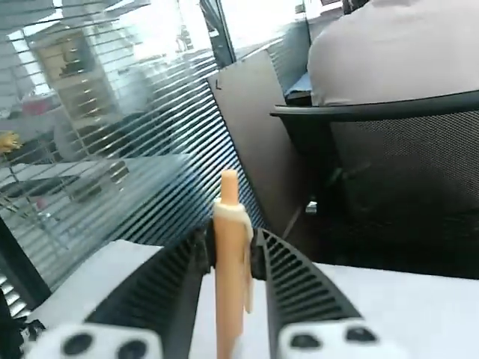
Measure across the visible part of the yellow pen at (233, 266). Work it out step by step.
Real size ≈ 7.9 cm
Endpoints: (231, 169), (236, 344)
Apparent size = √((236 - 231)² + (344 - 169)²) = 175 px
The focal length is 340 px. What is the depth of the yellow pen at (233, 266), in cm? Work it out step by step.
Distance = focal length · real size / apparent size = 340 · 7.9 / 175 = 15.3 cm
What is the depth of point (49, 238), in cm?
70.8
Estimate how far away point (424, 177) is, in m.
0.60
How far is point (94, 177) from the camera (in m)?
0.79
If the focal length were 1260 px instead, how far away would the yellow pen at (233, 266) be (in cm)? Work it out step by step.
Distance = focal length · real size / apparent size = 1260 · 7.9 / 175 = 56.9 cm
